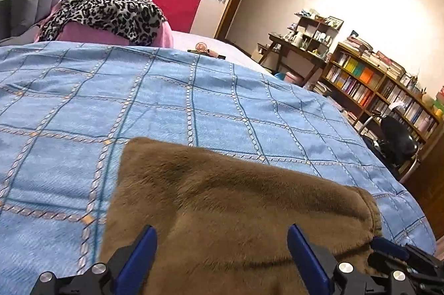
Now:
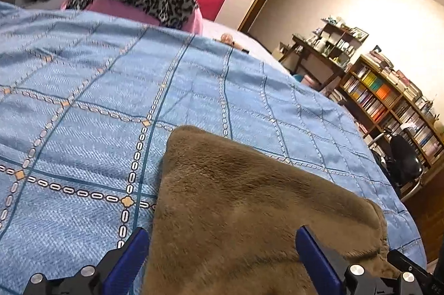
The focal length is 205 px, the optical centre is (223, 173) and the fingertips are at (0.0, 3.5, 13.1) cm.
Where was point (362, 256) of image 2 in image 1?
[352, 249]
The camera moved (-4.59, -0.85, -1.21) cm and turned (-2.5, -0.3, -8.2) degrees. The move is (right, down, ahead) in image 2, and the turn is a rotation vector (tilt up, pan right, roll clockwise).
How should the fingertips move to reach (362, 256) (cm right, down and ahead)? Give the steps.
Same point in image 1: (352, 249)
Lens distortion: too large to triangulate
Estimated depth ≈ 16.5 cm
Right of the camera ≈ 14.6 cm
Down from the camera ≈ 8.7 cm
From the fingertips = (right, down, depth) - fingertips = (14.6, 8.7, 16.5) - (0.0, 3.5, 13.1) = (14.6, 5.2, 3.4) cm
Is that point where the fingertips would close? no
